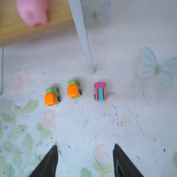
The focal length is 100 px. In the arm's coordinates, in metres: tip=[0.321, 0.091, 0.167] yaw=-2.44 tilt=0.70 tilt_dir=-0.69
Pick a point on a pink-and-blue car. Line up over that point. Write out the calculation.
Pink-and-blue car: pixel (100, 92)
Spot straight below the gripper: (94, 129)
Offset right in the picture ≈ 0.019 m
Offset up in the picture ≈ 0.081 m
Picture right, in the arm's axes = (cos(yaw), sin(yaw)) = (cos(-2.44), sin(-2.44)) = (-0.764, -0.645)
Picture up, in the arm's axes = (-sin(yaw), cos(yaw)) = (0.645, -0.764)
Move = offset right × picture right + offset up × picture up = 0.019 × (-0.764, -0.645) + 0.081 × (0.645, -0.764) = (0.038, -0.074) m
Goal = tip + move = (0.321, 0.091) + (0.038, -0.074) = (0.359, 0.017) m
Length of the move = √(0.038² + (-0.074)²) = 0.083 m
Lined up already (within 0.02 m)? 0.083 ≥ 0.02, so no
